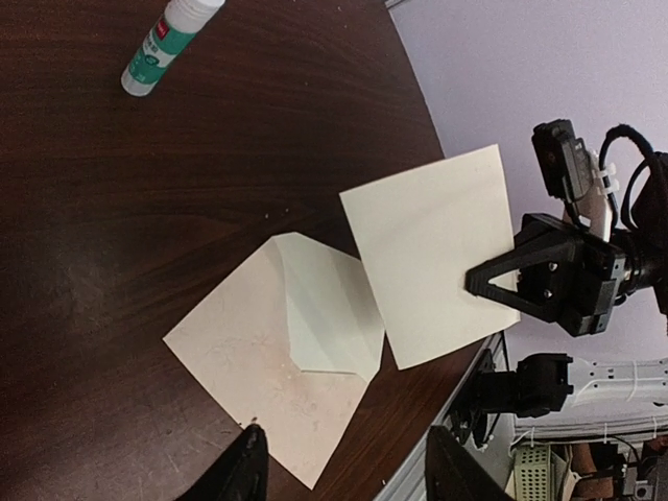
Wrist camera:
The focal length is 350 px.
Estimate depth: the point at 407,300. 0.229 metres
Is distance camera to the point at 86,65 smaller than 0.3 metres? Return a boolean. true
